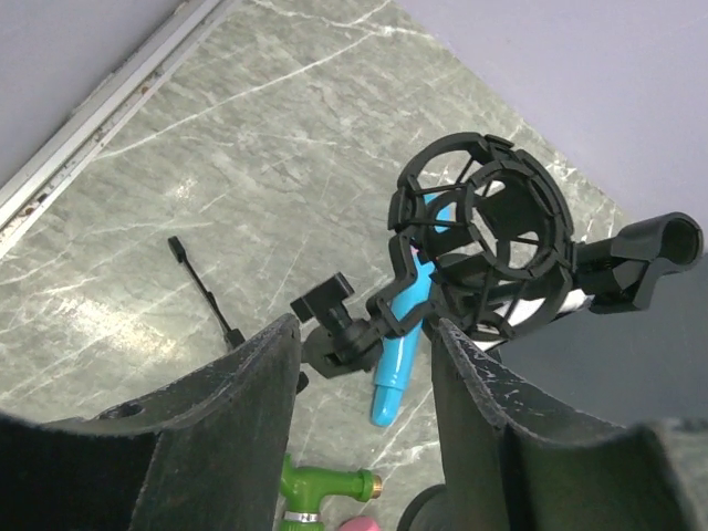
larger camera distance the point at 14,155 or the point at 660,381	the point at 660,381
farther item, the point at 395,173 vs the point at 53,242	the point at 395,173
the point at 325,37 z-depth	52.7 cm
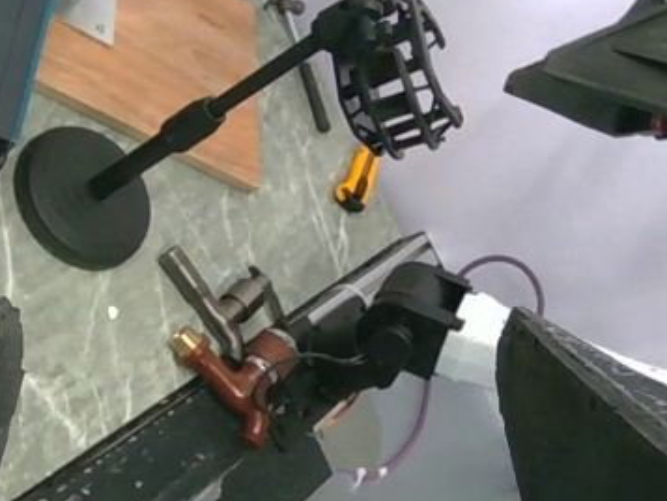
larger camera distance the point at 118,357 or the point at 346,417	the point at 346,417
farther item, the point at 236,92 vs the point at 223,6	the point at 223,6
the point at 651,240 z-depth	84.6 cm
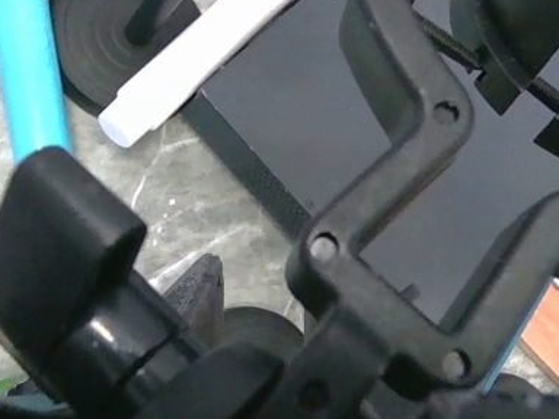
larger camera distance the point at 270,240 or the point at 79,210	the point at 270,240
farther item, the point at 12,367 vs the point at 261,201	the point at 261,201
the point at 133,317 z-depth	8.4 cm
